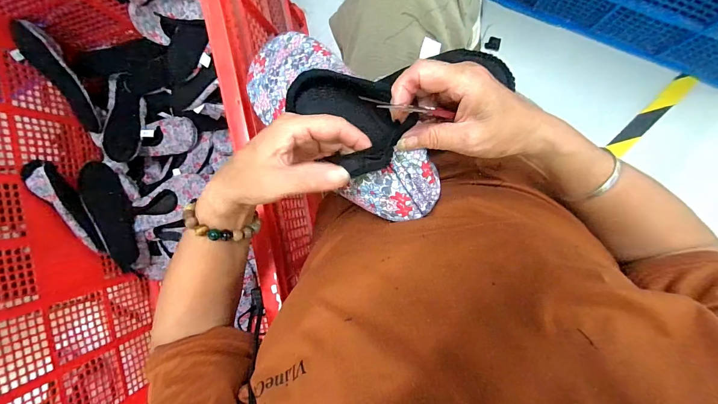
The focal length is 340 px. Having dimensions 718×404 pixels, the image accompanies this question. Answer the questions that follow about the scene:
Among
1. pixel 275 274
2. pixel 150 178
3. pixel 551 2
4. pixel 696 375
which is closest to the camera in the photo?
pixel 696 375

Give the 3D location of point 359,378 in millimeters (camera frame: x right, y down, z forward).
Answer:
(0, 106, 204)

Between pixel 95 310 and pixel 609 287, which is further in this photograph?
pixel 95 310

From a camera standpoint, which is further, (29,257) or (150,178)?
(150,178)

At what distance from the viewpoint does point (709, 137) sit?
1.124 m

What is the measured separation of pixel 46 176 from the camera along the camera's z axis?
2.422 feet

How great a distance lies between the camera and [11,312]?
0.687 m

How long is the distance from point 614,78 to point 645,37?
0.375 feet

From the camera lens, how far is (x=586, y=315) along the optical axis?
0.195 metres

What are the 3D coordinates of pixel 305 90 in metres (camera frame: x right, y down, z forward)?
(-0.055, -0.114, 0.347)

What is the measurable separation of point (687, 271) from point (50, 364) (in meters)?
1.078

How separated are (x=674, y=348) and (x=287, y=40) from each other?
40.6cm

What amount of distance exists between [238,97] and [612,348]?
41.9cm

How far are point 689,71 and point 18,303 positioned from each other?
5.184 ft

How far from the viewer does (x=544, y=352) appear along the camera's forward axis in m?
0.197

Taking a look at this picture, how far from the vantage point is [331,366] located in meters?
0.211

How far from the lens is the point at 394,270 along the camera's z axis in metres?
0.242

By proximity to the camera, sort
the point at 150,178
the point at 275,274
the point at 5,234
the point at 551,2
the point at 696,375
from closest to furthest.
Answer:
1. the point at 696,375
2. the point at 275,274
3. the point at 5,234
4. the point at 551,2
5. the point at 150,178

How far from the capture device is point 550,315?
0.203m

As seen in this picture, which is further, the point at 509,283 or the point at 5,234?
the point at 5,234

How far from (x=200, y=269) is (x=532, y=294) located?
26.2 centimetres

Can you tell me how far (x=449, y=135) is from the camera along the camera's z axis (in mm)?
253

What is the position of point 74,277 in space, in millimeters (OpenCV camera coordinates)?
(-680, 179, 810)
